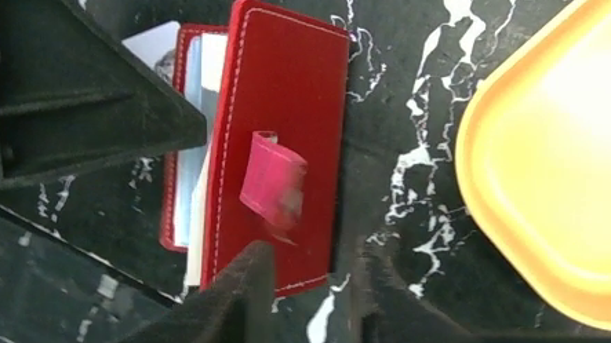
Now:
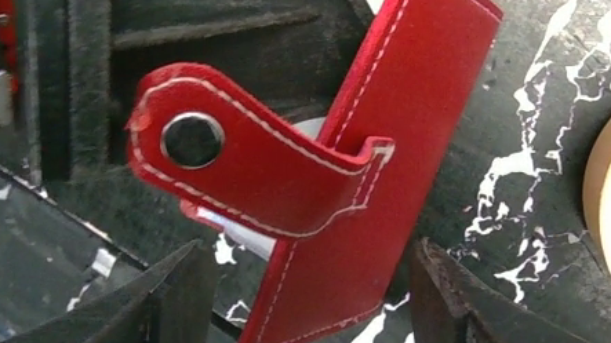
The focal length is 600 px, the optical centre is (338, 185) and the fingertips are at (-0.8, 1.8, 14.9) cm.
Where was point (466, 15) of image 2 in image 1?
[306, 37]
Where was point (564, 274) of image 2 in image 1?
[468, 241]
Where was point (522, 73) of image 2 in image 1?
[409, 88]
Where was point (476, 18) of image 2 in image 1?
[317, 38]
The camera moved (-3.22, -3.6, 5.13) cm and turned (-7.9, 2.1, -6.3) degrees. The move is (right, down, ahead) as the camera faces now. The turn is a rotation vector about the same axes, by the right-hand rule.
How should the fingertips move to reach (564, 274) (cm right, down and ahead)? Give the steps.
In image 1: (468, 241)
Lens distortion: small
Without the rotation = (468, 241) rotated by (7.9, -2.1, 6.3) degrees = (442, 171)
Shift in x = 442 - 564 = -122 px
Pixels from centre = 442 - 338 = 104 px
Depth = (focal length * move right - pixels from centre * move ahead) / shift = (600 * (-3.22) - 104 * 5.13) / (-122) = (-1932 - 533.52) / (-122) = -2465.52 / (-122) = 20.2 cm
Right of the camera = (x - centre x) * depth / focal length = (564 - 338) * 20.2 / 600 = 7.6 cm
Down from the camera = (y - centre y) * depth / focal length = (274 - 185) * 20.2 / 600 = 3.0 cm
Offset = (right, down, depth) - fingertips = (7.6, 3.0, 20.2) - (-0.8, 1.8, 14.9) = (8.4, 1.2, 5.3) cm
Between the fingers? no
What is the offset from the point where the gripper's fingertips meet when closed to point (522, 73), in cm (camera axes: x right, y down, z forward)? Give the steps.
In image 1: (409, 88)
Lens distortion: small
Without the rotation = (409, 88) rotated by (7.9, -2.1, 6.3) degrees = (404, 9)
Shift in x = 404 - 522 = -118 px
Pixels from centre = 404 - 338 = 66 px
Depth = (focal length * move right - pixels from centre * move ahead) / shift = (600 * (-3.22) - 66 * 5.13) / (-118) = (-1932 - 338.58) / (-118) = -2270.58 / (-118) = 19.2 cm
Right of the camera = (x - centre x) * depth / focal length = (522 - 338) * 19.2 / 600 = 5.9 cm
Down from the camera = (y - centre y) * depth / focal length = (73 - 185) * 19.2 / 600 = -3.6 cm
Offset = (right, down, depth) - fingertips = (5.9, -3.6, 19.2) - (-0.8, 1.8, 14.9) = (6.7, -5.4, 4.3) cm
Between the fingers? no
